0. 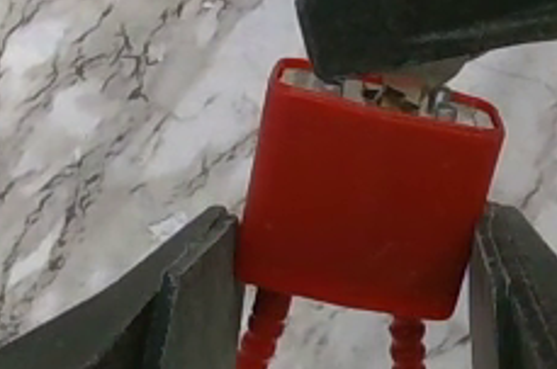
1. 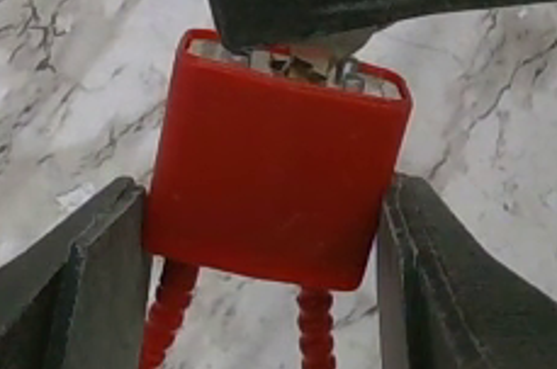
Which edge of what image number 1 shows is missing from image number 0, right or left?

right

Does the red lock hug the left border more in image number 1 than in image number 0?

yes

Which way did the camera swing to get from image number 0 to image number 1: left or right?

right

